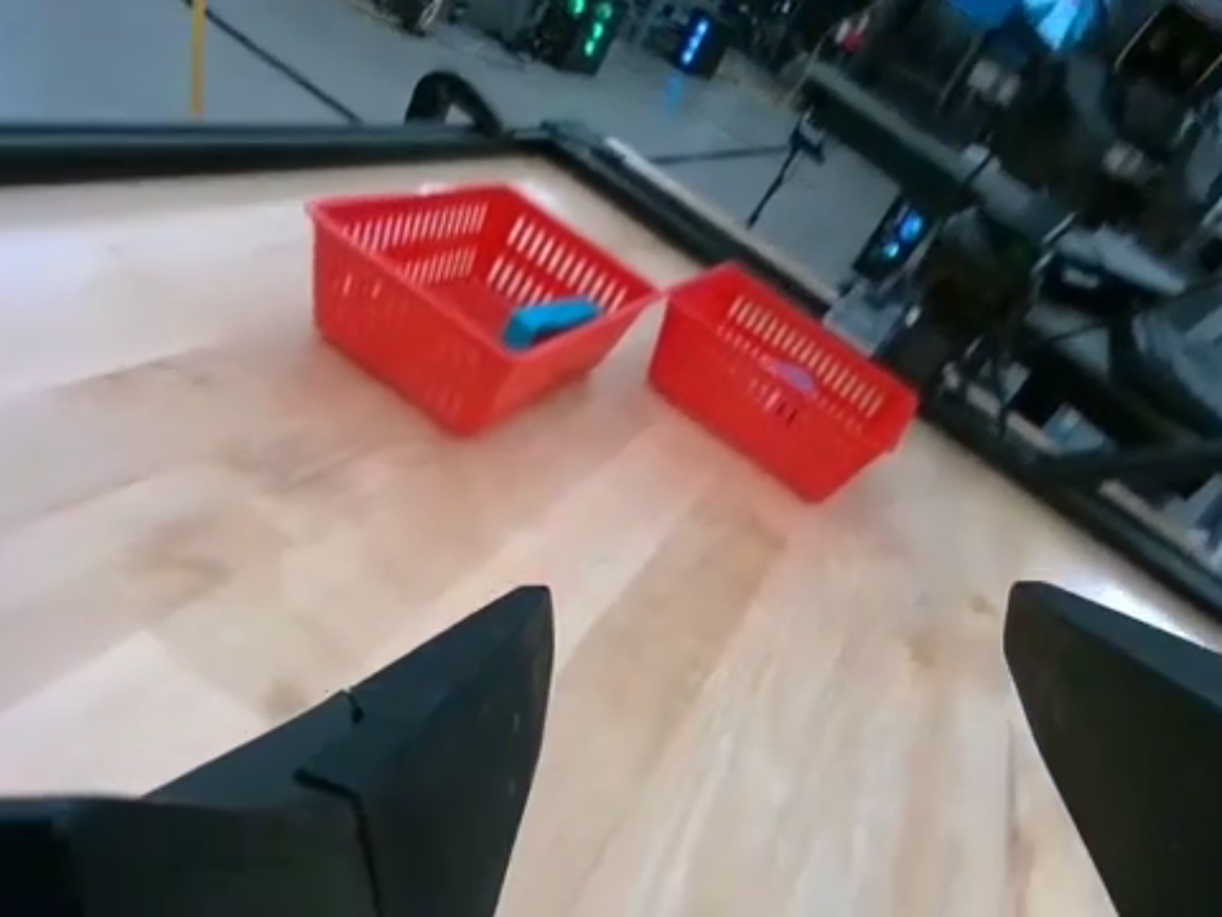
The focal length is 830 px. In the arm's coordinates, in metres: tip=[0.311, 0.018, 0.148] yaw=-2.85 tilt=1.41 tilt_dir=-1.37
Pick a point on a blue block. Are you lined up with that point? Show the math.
Blue block: at (538, 319)
Where the gripper would land if it went straight down: below the image
Offset right in the image ≈ -0.043 m
Offset up in the image ≈ 0.289 m
Image right, in the arm's axes = (cos(yaw), sin(yaw)) = (cos(-2.85), sin(-2.85)) = (-0.958, -0.287)
Image up, in the arm's axes = (-sin(yaw), cos(yaw)) = (0.287, -0.958)
Move = offset right * image right + offset up * image up = -0.043 * (-0.958, -0.287) + 0.289 * (0.287, -0.958) = (0.124, -0.265) m
New position = tip + move = (0.311, 0.018) + (0.124, -0.265) = (0.435, -0.247) m
Length of the move = sqrt(0.124^2 + (-0.265)^2) = 0.293 m
Lined up (within 0.02 m)? 0.293 >= 0.02, so no
